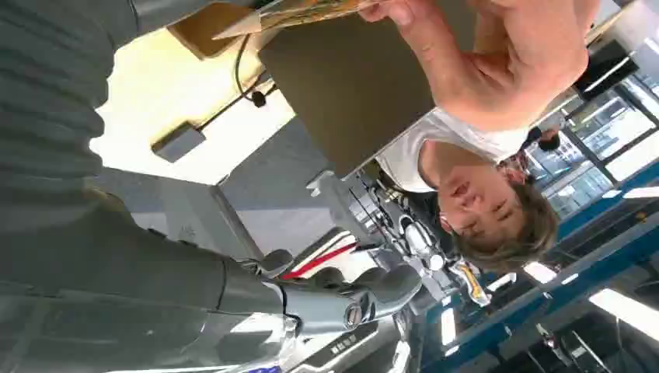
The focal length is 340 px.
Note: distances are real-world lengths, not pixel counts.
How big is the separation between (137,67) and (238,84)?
0.466 feet

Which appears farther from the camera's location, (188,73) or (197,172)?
(197,172)

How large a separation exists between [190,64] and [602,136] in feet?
16.344

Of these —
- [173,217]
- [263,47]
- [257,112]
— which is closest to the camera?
[263,47]

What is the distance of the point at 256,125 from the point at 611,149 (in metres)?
4.839

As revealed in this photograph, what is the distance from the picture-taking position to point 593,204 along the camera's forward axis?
4.052 metres

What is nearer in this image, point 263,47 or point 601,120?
point 263,47

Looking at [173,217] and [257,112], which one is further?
[173,217]

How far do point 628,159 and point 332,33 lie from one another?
5.014 meters

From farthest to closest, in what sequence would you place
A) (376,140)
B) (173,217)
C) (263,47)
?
(173,217)
(263,47)
(376,140)

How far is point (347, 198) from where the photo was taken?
425.9 centimetres

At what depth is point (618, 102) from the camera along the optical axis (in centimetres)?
393.4

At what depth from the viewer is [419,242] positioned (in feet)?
6.588

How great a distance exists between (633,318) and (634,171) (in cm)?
244.7

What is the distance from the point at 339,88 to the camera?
36.8 cm

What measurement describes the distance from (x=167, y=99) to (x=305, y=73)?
19.2 centimetres

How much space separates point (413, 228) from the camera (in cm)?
202.2

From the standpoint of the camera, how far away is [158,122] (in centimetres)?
46.6

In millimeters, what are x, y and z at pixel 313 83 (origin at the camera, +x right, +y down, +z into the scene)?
(-19, -121, 387)

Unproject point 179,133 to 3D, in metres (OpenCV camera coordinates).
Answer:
(-0.223, -0.083, 0.498)

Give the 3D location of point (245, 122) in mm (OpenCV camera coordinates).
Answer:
(-149, -117, 589)

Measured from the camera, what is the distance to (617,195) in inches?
156.77

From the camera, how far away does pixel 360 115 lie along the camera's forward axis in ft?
1.132
